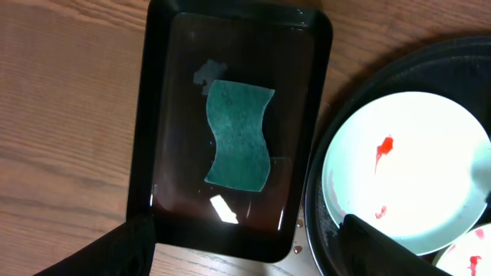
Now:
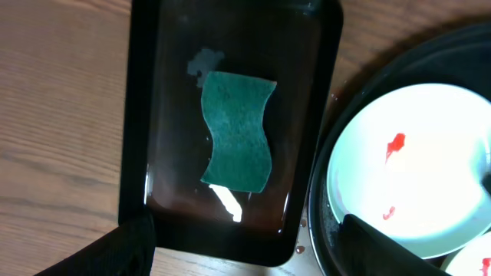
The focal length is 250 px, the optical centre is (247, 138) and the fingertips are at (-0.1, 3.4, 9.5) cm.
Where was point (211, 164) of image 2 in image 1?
[214, 165]
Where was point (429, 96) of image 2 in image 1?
[414, 103]
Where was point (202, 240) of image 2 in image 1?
[202, 238]
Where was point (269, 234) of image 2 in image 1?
[267, 234]
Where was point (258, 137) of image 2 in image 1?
[257, 140]
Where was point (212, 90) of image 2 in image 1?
[217, 96]
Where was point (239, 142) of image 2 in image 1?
[240, 144]
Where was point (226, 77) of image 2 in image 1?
[229, 85]
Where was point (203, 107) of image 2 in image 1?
[208, 112]
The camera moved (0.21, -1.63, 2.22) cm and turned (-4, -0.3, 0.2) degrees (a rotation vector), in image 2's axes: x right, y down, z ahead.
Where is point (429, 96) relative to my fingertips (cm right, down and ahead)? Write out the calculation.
Match in image 1: (414, 103)
Lens distortion: small
Without the rotation = (414, 103) rotated by (4, 0.3, -0.2) degrees = (418, 84)
Shift in y = 84 - 96 = -12 px
Pixels from centre = 84 - 138 = -54 px
Depth = (focal length * move down - pixels from centre * move ahead) / shift = (250 * (-1.63) - (-54) * 2.22) / (-12) = (-407.5 - (-119.88)) / (-12) = -287.62 / (-12) = 24.0 cm
Right of the camera: about 17.7 cm
Down from the camera: about -4.0 cm
Offset = (right, down, depth) - fingertips = (17.7, -4.0, 24.0) - (-0.1, 3.4, 9.5) = (17.8, -7.4, 14.5) cm
Between the fingers? no
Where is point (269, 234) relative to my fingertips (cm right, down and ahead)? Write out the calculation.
Match in image 1: (267, 234)
Lens distortion: small
Without the rotation = (267, 234) rotated by (4, 0.3, -0.2) degrees = (268, 214)
Shift in y = 214 - 234 = -20 px
Pixels from centre = 214 - 138 = 76 px
Depth = (focal length * move down - pixels from centre * move ahead) / shift = (250 * (-1.63) - 76 * 2.22) / (-20) = (-407.5 - 168.72) / (-20) = -576.22 / (-20) = 28.8 cm
Right of the camera = (x - centre x) * depth / focal length = (269 - 247) * 28.8 / 250 = 2.5 cm
Down from the camera = (y - centre y) * depth / focal length = (234 - 138) * 28.8 / 250 = 11.1 cm
Offset = (right, down, depth) - fingertips = (2.5, 11.1, 28.8) - (-0.1, 3.4, 9.5) = (2.6, 7.7, 19.3) cm
Between the fingers? no
